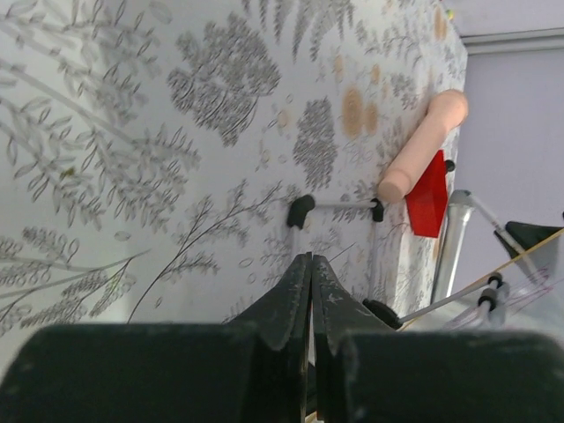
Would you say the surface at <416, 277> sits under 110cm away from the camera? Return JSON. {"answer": true}
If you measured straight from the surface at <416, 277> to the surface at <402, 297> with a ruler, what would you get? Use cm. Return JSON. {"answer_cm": 6.6}
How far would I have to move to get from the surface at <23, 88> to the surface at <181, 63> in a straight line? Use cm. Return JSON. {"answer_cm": 5.9}
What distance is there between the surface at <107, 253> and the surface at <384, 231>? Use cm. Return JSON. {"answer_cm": 30.5}
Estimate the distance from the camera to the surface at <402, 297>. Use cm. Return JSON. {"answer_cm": 48.9}
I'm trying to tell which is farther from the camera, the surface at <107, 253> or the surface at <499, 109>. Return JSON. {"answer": "surface at <499, 109>"}
